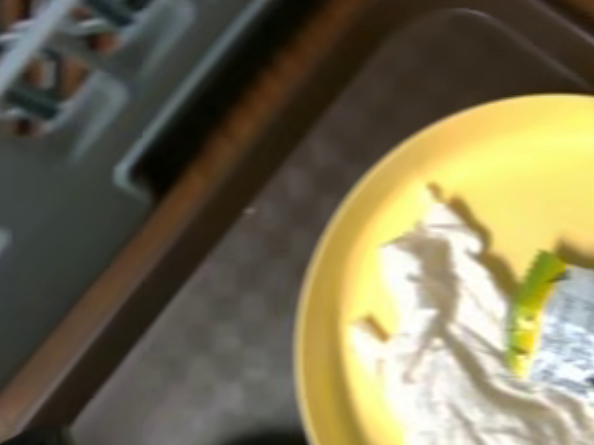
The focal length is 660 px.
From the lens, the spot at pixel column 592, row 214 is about 233 millimeters away.
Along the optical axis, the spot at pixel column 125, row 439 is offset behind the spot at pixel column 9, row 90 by 59 millimeters.
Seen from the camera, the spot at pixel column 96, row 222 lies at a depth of 290 millimeters.
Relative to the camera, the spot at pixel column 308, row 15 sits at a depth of 299 millimeters.
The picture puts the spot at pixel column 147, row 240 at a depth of 310 millimeters.
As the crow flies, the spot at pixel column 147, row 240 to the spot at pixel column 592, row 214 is 192 millimeters.
